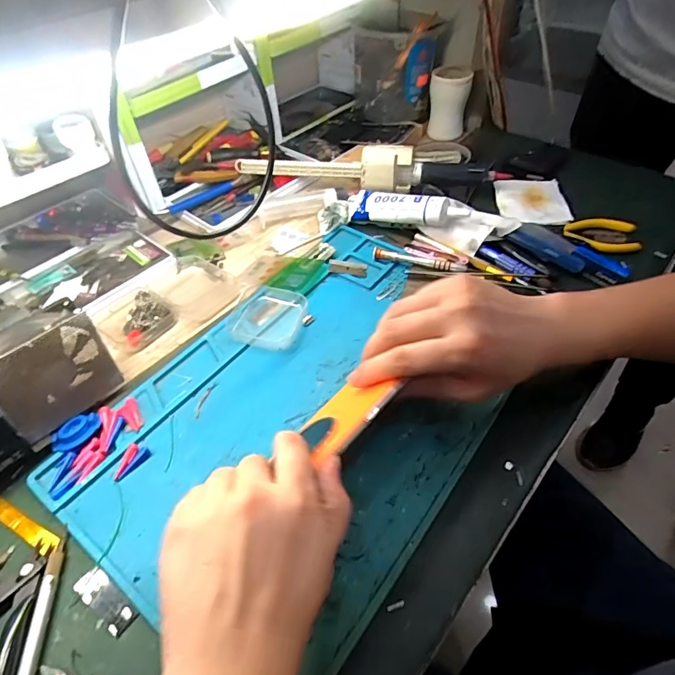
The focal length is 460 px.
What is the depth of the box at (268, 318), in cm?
42.7
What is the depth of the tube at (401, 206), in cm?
49.8
